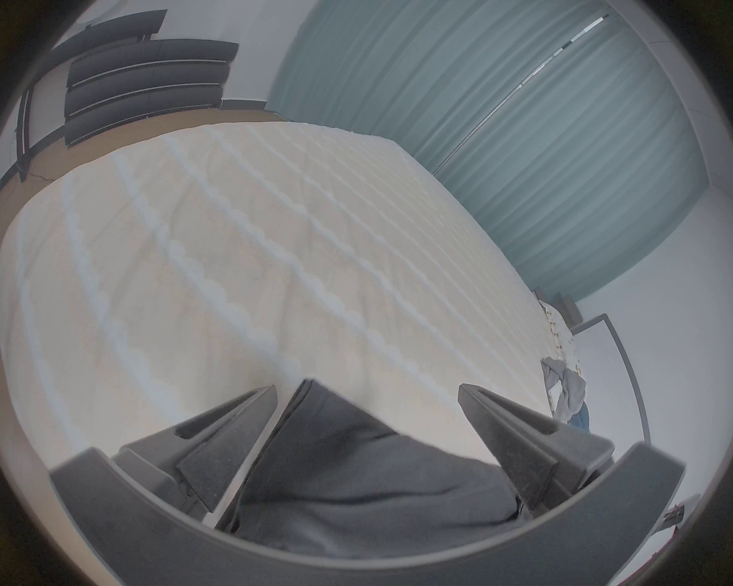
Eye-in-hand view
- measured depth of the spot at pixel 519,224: 119 cm
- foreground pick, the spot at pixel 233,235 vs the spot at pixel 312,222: the spot at pixel 233,235
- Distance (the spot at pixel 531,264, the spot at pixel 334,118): 198 cm
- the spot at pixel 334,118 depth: 126 cm
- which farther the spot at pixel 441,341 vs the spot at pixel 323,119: the spot at pixel 323,119
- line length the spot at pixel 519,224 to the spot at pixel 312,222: 158 cm
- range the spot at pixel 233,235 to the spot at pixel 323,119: 179 cm
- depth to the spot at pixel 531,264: 131 cm
